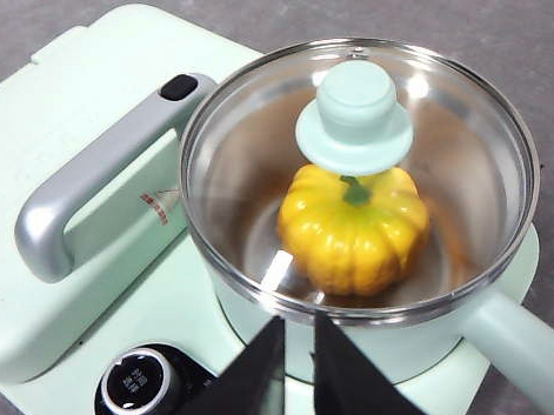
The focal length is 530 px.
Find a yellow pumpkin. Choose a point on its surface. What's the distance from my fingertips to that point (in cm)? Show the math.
Where the fingertips would meet: pixel (301, 332), depth ≈ 12.3 cm
Yellow pumpkin: pixel (352, 233), depth ≈ 26.2 cm
Forward = object depth - fingertip depth = 26.2 - 12.3 = 13.9 cm
Right of the fingertips ≈ 2.6 cm
Down from the fingertips ≈ -1.6 cm
Distance = √(forward² + right² + down²) = √(13.9² + 2.6² + (-1.6)²) = 14.2 cm
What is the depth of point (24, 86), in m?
0.362
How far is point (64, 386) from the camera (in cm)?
27.1
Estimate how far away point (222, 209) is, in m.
0.268
